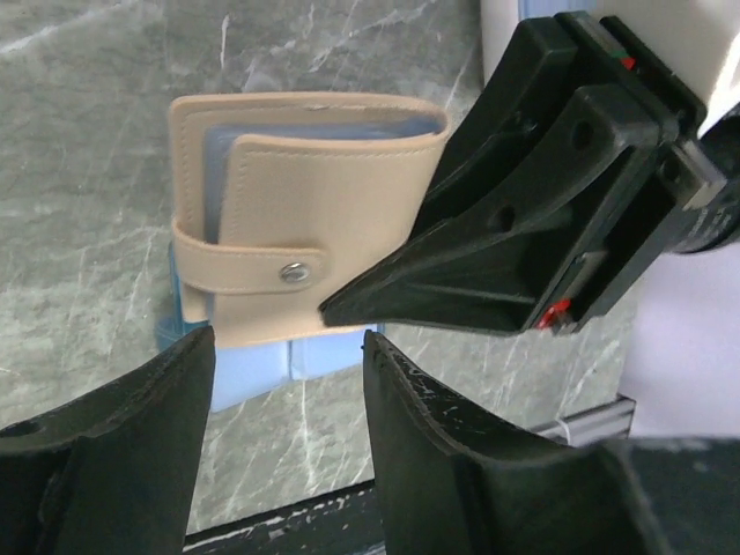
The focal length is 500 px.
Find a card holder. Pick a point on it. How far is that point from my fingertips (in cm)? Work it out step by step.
Where the fingertips would meet: at (288, 339), depth: about 14.9 cm
Card holder: at (304, 167), depth: about 13.3 cm
Ahead = object depth - fingertip depth = 13.3 - 14.9 = -1.6 cm
Right of the fingertips: about 0.5 cm
Down from the fingertips: about -4.8 cm
Straight-line distance = sqrt(ahead^2 + right^2 + down^2) = sqrt((-1.6)^2 + 0.5^2 + (-4.8)^2) = 5.1 cm
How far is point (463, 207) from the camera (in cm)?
18.1
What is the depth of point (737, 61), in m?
0.118
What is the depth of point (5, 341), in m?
0.241
